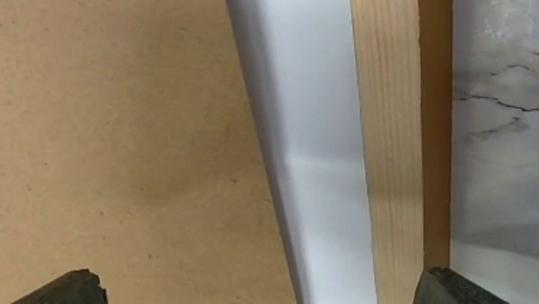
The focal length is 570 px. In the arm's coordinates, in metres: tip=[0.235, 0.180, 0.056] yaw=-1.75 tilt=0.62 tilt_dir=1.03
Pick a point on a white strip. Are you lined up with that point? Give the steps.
White strip: pixel (294, 116)
Going straight down, the gripper lands at: (339, 196)
Error right in the picture ≈ -0.016 m
Error up in the picture ≈ 0.023 m
Picture right, in the arm's axes = (cos(yaw), sin(yaw)) = (cos(-1.75), sin(-1.75)) = (-0.178, -0.984)
Picture up, in the arm's axes = (-sin(yaw), cos(yaw)) = (0.984, -0.178)
Move = error right × picture right + error up × picture up = -0.016 × (-0.178, -0.984) + 0.023 × (0.984, -0.178) = (0.025, 0.012) m
New position = tip + move = (0.235, 0.180) + (0.025, 0.012) = (0.260, 0.192) m
Distance to move = √(0.025² + 0.012²) = 0.028 m
Lined up (within 0.02 m)? 0.028 ≥ 0.02, so no
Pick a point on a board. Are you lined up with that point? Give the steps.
Board: pixel (33, 116)
Going straight down, the gripper lands at: (339, 196)
Error right in the picture ≈ -0.087 m
Error up in the picture ≈ 0.022 m
Picture right, in the arm's axes = (cos(yaw), sin(yaw)) = (cos(-1.75), sin(-1.75)) = (-0.178, -0.984)
Picture up, in the arm's axes = (-sin(yaw), cos(yaw)) = (0.984, -0.178)
Move = error right × picture right + error up × picture up = -0.087 × (-0.178, -0.984) + 0.022 × (0.984, -0.178) = (0.037, 0.082) m
New position = tip + move = (0.235, 0.180) + (0.037, 0.082) = (0.272, 0.262) m
Distance to move = √(0.037² + 0.082²) = 0.090 m
Lined up (within 0.02 m)? 0.090 ≥ 0.02, so no
